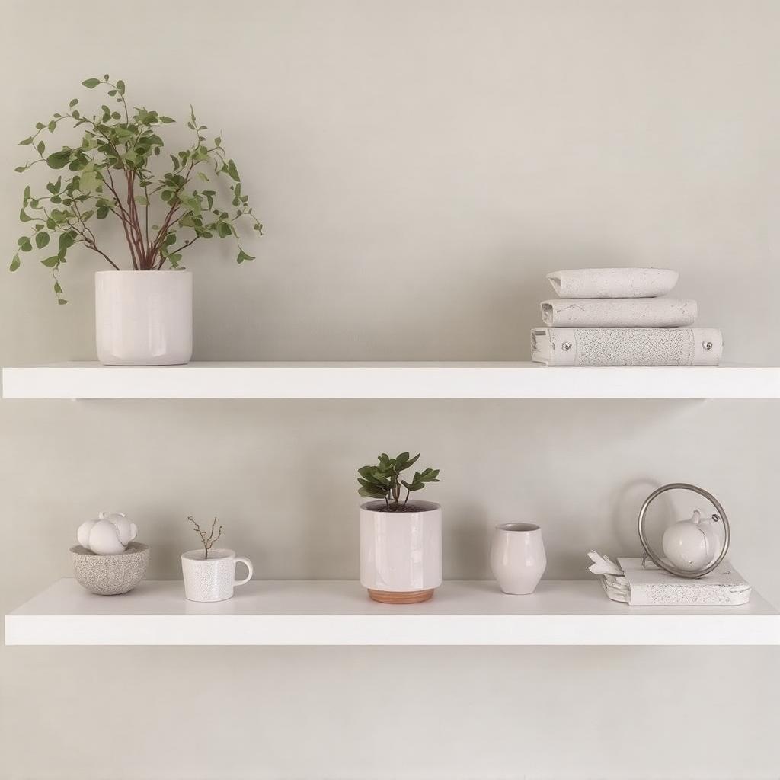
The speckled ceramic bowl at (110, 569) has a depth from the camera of one hundred seventy-two centimetres.
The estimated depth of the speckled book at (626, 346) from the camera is one hundred sixty-five centimetres.
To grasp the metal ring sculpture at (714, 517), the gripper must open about twelve centimetres.
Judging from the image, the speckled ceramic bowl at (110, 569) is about ten centimetres long.
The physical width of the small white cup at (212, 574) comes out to nine centimetres.
